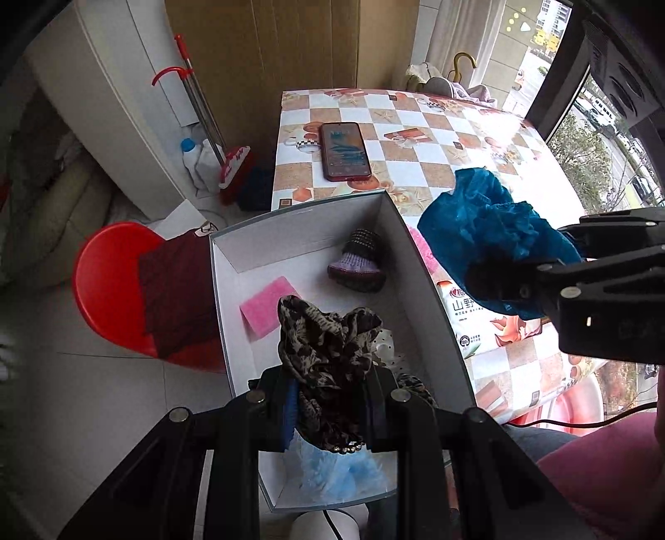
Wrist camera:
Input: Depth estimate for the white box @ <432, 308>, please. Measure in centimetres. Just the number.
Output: 23.0
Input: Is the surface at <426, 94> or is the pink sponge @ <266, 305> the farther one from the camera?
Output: surface at <426, 94>
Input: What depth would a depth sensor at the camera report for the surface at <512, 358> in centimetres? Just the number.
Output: 28.2
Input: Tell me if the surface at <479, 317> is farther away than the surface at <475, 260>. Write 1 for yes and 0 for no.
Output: 1
